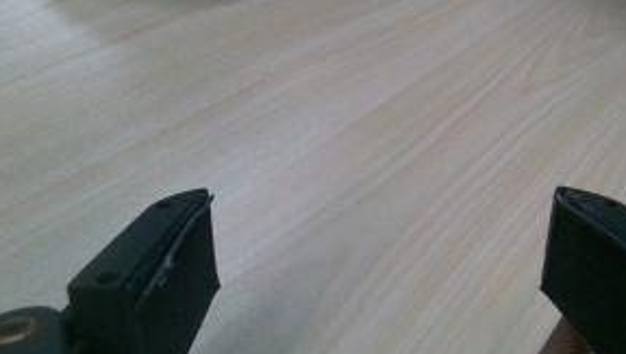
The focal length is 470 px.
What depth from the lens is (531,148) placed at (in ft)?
0.690

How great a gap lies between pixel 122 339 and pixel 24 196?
10.3 cm

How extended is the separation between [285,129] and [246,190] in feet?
0.105

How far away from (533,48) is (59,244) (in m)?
0.242

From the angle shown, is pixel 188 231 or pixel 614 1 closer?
pixel 188 231

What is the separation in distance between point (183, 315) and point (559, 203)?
7.4 centimetres

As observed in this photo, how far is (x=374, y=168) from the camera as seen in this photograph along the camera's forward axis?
7.24 inches

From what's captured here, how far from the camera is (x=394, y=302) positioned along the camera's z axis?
15.5 cm

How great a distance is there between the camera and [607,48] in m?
0.272

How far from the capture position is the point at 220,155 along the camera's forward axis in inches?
6.73

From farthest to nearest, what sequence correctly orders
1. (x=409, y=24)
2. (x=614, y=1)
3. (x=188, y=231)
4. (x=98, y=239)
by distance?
1. (x=614, y=1)
2. (x=409, y=24)
3. (x=98, y=239)
4. (x=188, y=231)

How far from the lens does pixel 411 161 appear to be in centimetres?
19.0

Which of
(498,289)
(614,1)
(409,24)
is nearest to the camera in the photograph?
(498,289)

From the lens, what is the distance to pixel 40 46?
178mm

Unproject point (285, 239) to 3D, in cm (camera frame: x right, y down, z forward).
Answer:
(-0.9, 2.1, 15.9)

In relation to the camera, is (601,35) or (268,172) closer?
(268,172)

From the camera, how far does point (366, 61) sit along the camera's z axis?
21.5cm

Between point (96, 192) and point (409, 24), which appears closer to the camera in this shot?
point (96, 192)

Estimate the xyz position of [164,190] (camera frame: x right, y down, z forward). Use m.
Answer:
(-0.049, 0.004, 0.159)

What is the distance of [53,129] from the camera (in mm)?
161

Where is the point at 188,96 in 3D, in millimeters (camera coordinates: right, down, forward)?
(-47, -30, 181)

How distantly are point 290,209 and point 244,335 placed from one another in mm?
46

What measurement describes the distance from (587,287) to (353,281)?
8.3 cm
